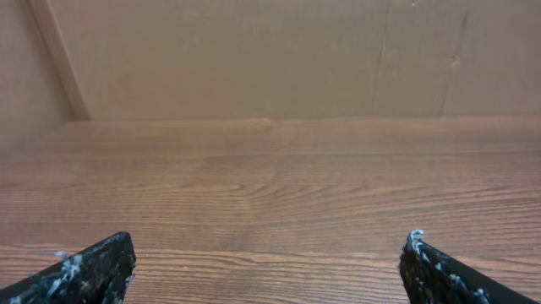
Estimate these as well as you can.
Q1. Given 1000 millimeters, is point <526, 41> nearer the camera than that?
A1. Yes

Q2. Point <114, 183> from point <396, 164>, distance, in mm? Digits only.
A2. 447

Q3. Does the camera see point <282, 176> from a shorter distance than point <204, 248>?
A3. No

